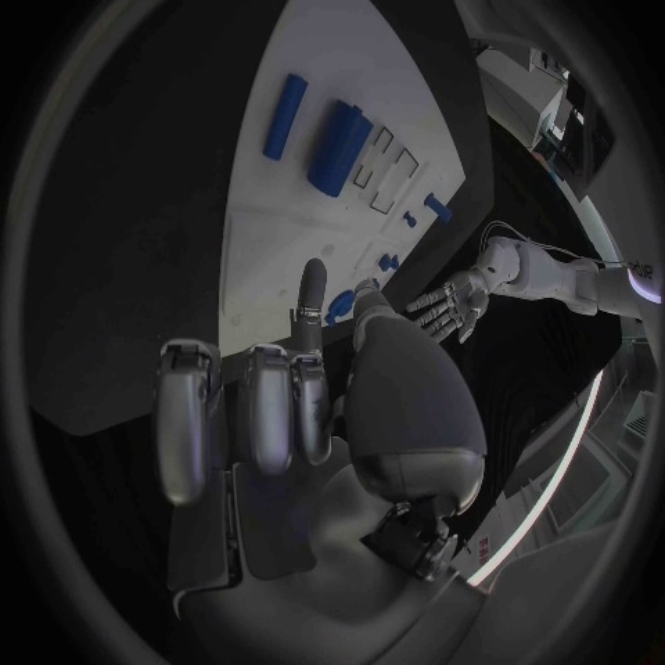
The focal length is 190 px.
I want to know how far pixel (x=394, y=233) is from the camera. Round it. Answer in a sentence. The distance between the lens and pixel (x=394, y=233) is 11 inches.
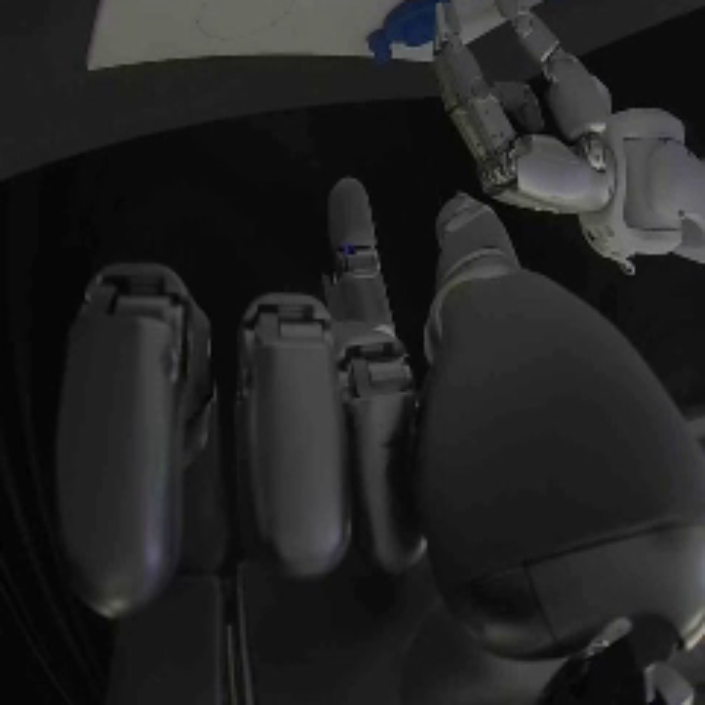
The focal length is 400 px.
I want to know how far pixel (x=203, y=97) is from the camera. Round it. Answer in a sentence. The distance between the lens and pixel (x=203, y=97) is 12 inches.
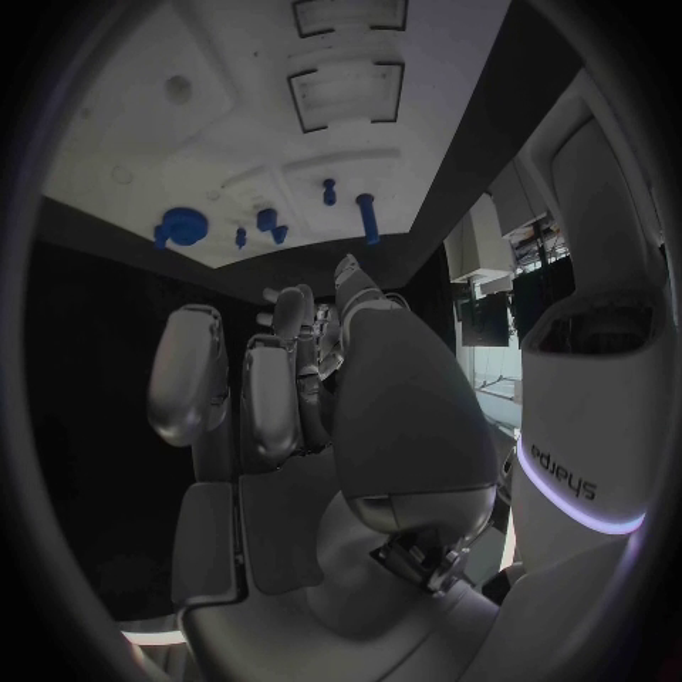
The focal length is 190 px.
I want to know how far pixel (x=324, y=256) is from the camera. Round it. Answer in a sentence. The distance between the lens and pixel (x=324, y=256) is 15 inches.
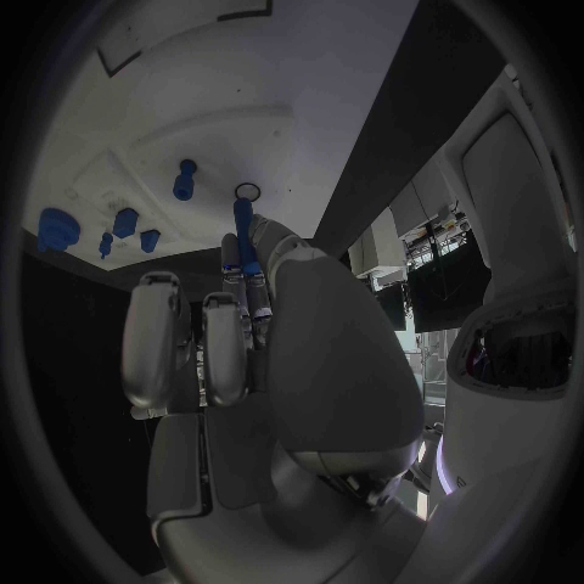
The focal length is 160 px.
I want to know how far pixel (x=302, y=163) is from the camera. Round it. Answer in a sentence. The distance between the lens and pixel (x=302, y=163) is 5 inches.
